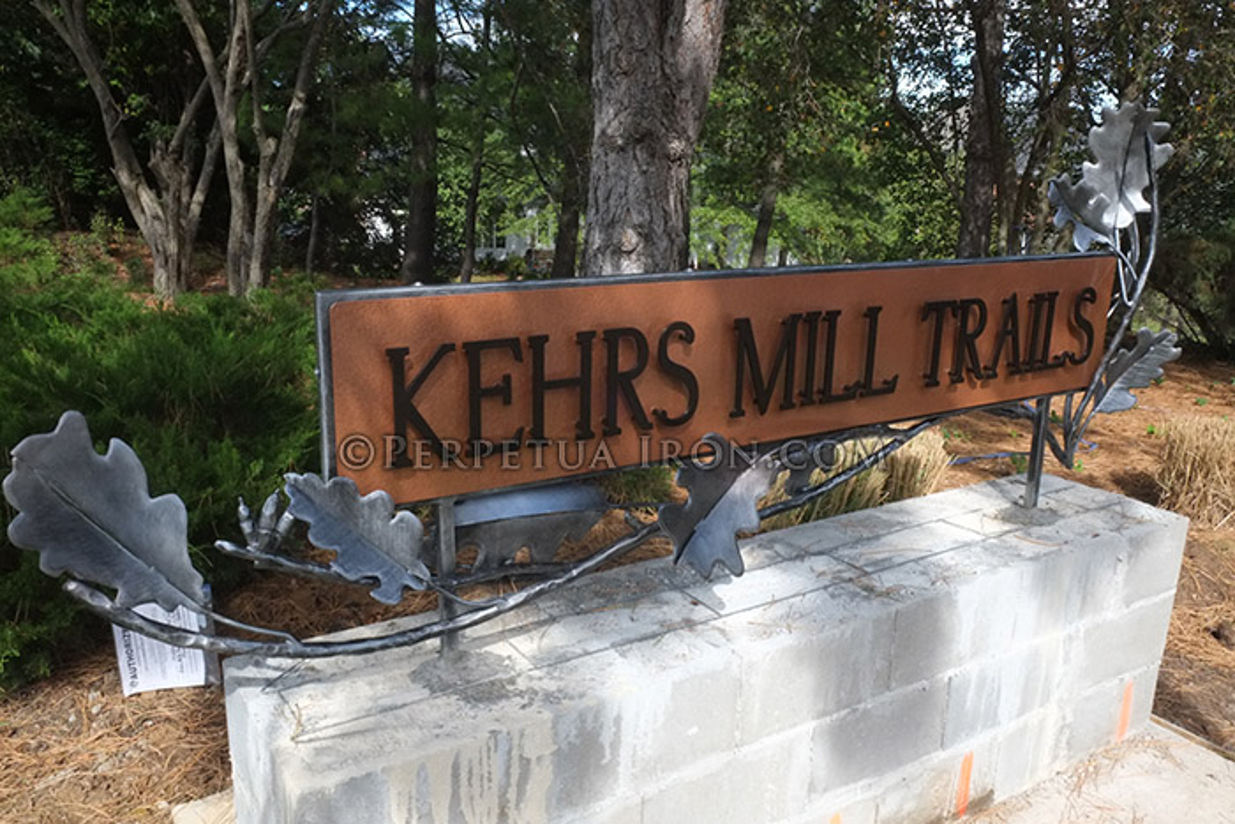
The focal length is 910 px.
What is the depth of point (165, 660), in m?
2.414
